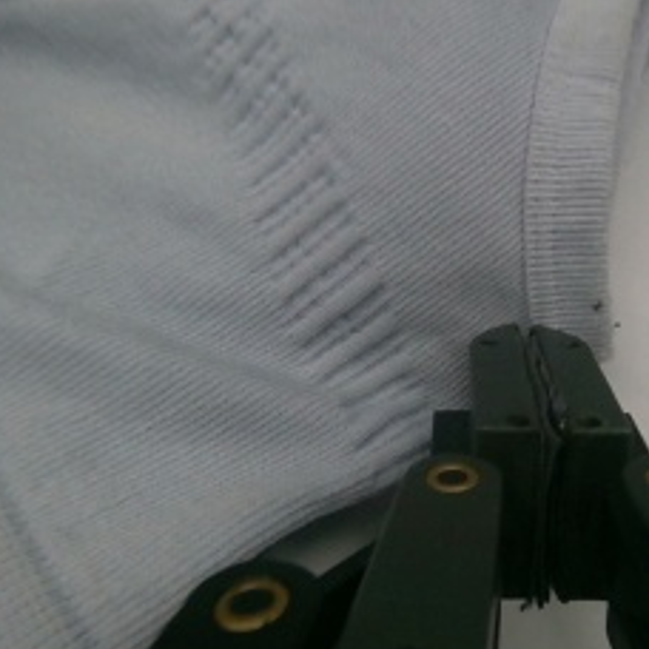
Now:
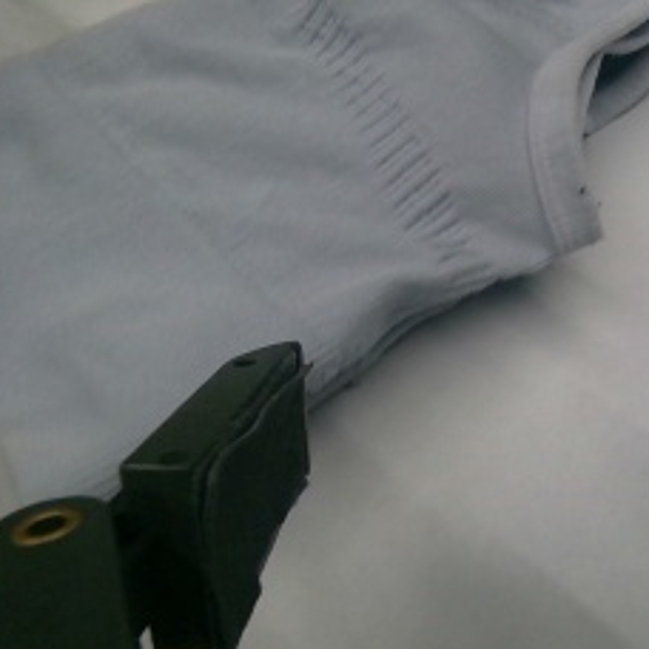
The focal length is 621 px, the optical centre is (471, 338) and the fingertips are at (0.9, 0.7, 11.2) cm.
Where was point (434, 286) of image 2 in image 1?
[338, 490]
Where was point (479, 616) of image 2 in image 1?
out of view
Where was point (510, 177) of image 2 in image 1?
[491, 258]
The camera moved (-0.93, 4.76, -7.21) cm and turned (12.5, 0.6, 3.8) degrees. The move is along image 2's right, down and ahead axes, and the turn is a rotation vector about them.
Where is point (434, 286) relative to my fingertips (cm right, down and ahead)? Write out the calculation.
In image 1: (338, 490)
Lens distortion: small
Without the rotation = (338, 490) rotated by (-12.5, -0.6, -3.8) degrees = (336, 655)
Shift in y = 655 - 286 = 369 px
Pixels from centre = 655 - 338 = 317 px
Depth = (focal length * move down - pixels from centre * move ahead) / shift = (621 * 4.76 - 317 * (-7.21)) / 369 = (2955.96 - (-2285.57)) / 369 = 5241.53 / 369 = 14.2 cm
Right of the camera = (x - centre x) * depth / focal length = (434 - 471) * 14.2 / 621 = -0.8 cm
Down from the camera = (y - centre y) * depth / focal length = (286 - 338) * 14.2 / 621 = -1.2 cm
From the fingertips = (right, down, depth) - fingertips = (-0.8, -1.2, 14.2) - (0.9, 0.7, 11.2) = (-1.7, -1.9, 3.0) cm
Is that point where the fingertips would close? no
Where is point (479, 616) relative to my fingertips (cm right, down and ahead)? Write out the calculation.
In image 1: out of view, so can't triangulate
Depth ≈ 12.0 cm
Right of the camera = (x - centre x) * depth / focal length = (479 - 471) * 12.0 / 621 = 0.2 cm
Down from the camera = (y - centre y) * depth / focal length = (616 - 338) * 12.0 / 621 = 5.4 cm
From the fingertips = (right, down, depth) - fingertips = (0.2, 5.4, 12.0) - (0.9, 0.7, 11.2) = (-0.7, 4.7, 0.8) cm
Is that point where the fingertips would close? no
